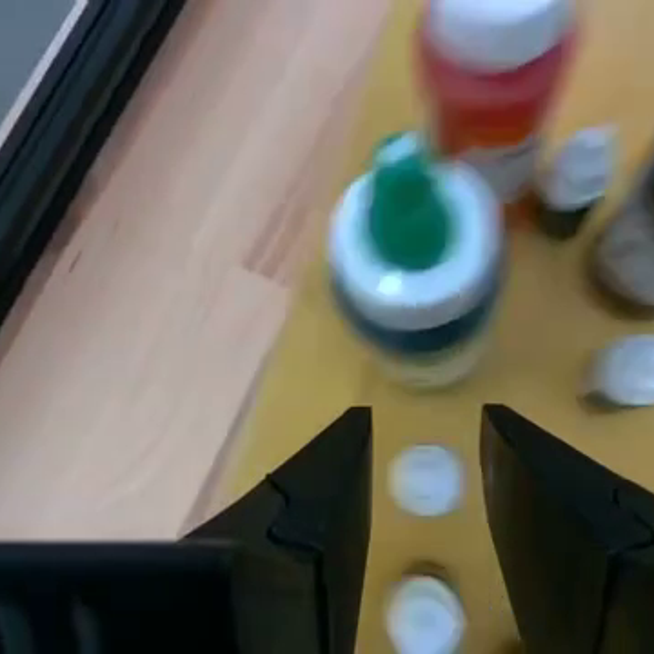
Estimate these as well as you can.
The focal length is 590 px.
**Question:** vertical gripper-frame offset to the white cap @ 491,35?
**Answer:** 7.0 cm up

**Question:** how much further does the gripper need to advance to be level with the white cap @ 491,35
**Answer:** about 2.3 cm

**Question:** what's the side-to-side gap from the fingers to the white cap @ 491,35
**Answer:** 1.1 cm to the right

